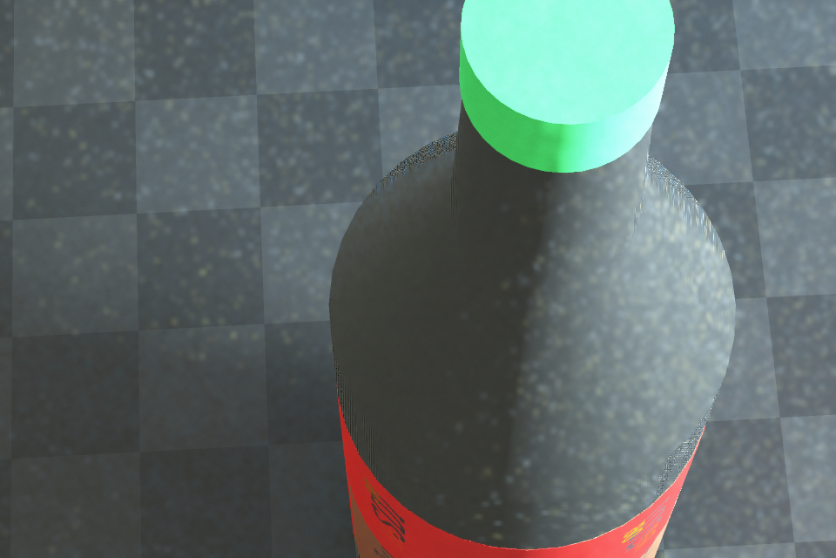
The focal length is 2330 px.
Question: How far into the scene is the bottle at (531, 303), counting from the camera?
Answer: Roughly 0.383 m.

Question: What distance separates the point at (443, 548) from the camera?
Answer: Depth: 0.469 m.

Question: Tell me the distance from the viewpoint to the point at (480, 551).
Answer: It's about 0.461 m away.

Question: Distance from camera to the point at (24, 486) minus distance to the point at (417, 386): what is it?
Answer: 0.204 m more distance.

Question: how far away is the bottle at (531, 303) from the point at (417, 386)
Answer: About 0.036 m, straight-line.

